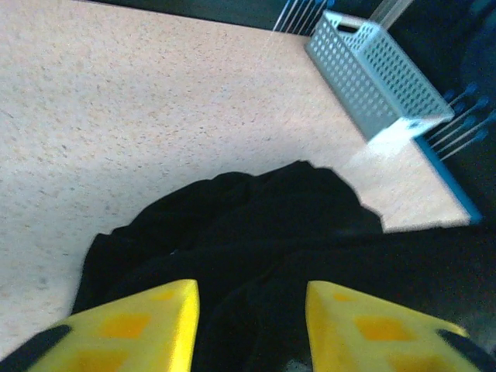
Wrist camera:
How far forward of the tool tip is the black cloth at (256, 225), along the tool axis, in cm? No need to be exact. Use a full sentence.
The along-axis distance from the fingertips to the black cloth at (256, 225) works out to 18 cm.
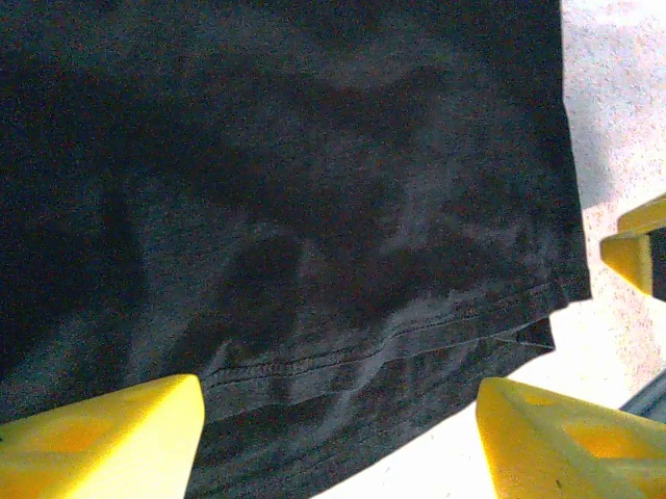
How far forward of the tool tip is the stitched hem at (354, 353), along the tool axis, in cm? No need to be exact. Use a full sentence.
The along-axis distance from the fingertips to the stitched hem at (354, 353) works out to 8 cm.
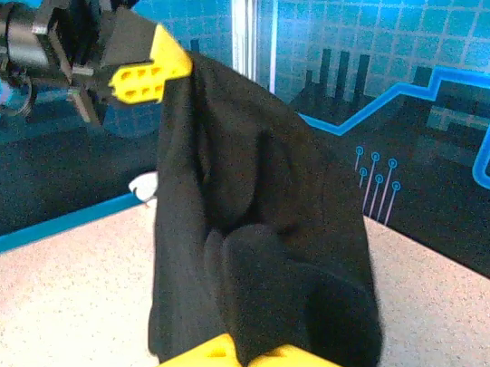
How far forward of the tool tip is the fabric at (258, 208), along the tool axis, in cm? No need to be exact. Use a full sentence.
The along-axis distance from the fingertips to the fabric at (258, 208) works out to 15 cm.
